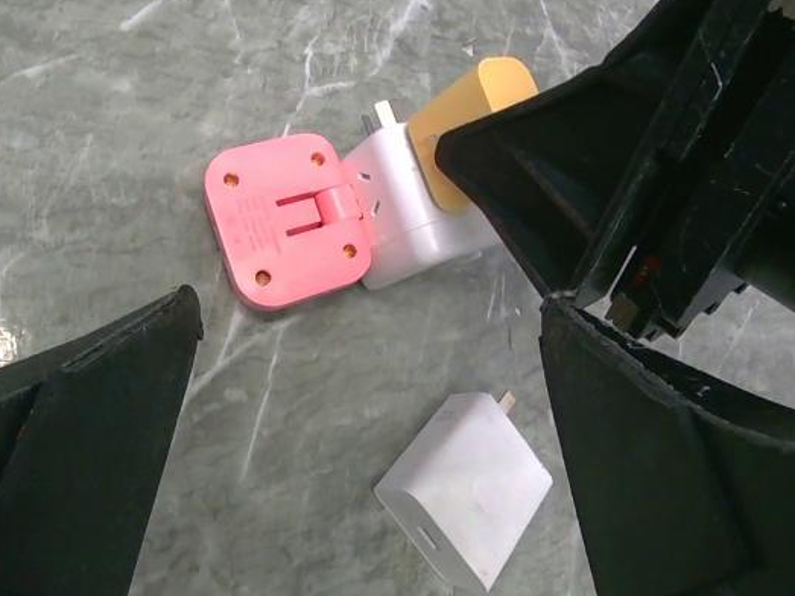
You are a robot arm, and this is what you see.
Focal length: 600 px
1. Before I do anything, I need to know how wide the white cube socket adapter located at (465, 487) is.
about 5.6 cm
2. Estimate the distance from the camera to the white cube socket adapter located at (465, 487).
about 23.1 cm
